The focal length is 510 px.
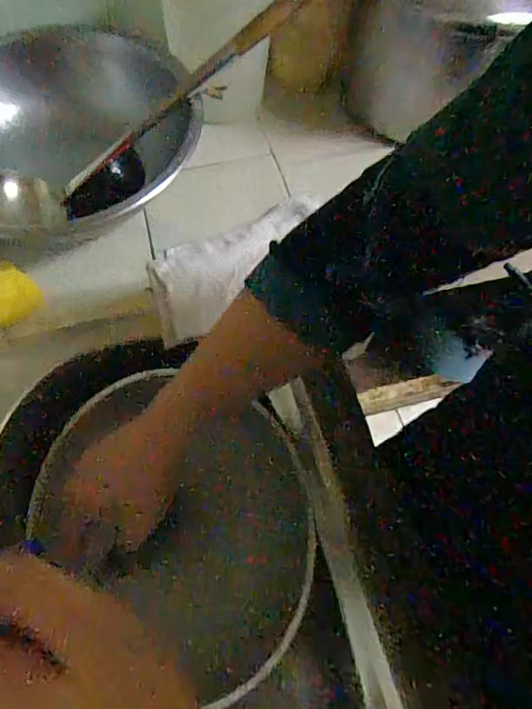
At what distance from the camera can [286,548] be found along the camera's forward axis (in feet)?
1.73

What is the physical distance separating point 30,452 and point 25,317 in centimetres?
14.7

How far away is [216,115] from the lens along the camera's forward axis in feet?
2.25

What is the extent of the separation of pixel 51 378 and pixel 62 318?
6.7 centimetres

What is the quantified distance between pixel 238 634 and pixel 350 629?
9.9 cm

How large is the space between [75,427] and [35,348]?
0.327ft

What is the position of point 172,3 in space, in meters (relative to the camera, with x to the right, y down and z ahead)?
(-0.112, -0.427, 0.539)

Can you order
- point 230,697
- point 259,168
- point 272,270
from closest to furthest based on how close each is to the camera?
1. point 272,270
2. point 230,697
3. point 259,168

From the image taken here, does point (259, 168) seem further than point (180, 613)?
Yes

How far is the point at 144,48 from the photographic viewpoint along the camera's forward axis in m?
0.63

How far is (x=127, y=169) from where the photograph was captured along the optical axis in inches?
21.92

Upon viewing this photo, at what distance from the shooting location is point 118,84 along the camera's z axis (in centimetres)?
66.4

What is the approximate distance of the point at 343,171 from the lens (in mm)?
662

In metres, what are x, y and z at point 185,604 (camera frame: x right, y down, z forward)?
(-0.079, 0.220, 0.514)

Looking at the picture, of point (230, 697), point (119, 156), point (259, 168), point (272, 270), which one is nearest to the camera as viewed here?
point (272, 270)

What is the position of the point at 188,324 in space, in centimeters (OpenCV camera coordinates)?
(-9.2, -3.9, 58.4)

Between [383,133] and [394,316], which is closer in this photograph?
[394,316]

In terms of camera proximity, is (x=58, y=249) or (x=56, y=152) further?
(x=56, y=152)

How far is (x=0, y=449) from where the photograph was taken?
528 millimetres

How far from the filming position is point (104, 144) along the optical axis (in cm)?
71.3

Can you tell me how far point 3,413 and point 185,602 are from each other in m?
0.26

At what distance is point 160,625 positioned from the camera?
1.658 feet

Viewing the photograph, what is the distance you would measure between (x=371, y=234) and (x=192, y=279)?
10.52 inches
